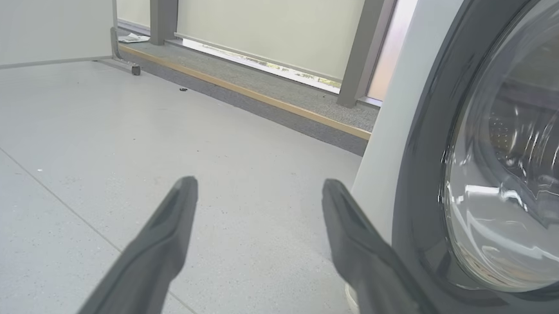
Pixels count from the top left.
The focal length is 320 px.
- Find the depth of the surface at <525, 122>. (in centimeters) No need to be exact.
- That's 51 centimeters.
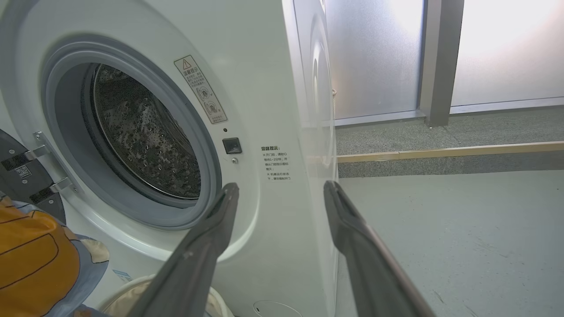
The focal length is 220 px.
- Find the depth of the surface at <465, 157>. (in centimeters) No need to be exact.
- That's 85 centimeters.
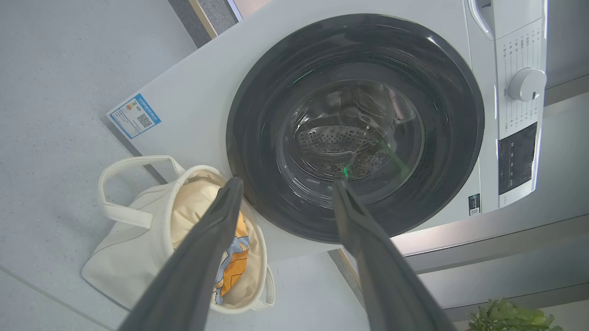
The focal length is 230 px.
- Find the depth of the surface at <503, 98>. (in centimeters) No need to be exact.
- That's 41 centimeters.
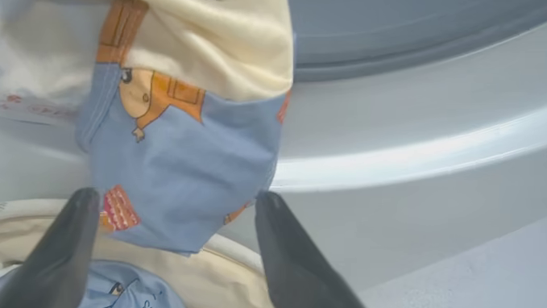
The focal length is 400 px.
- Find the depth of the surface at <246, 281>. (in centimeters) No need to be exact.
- That's 29 centimeters.
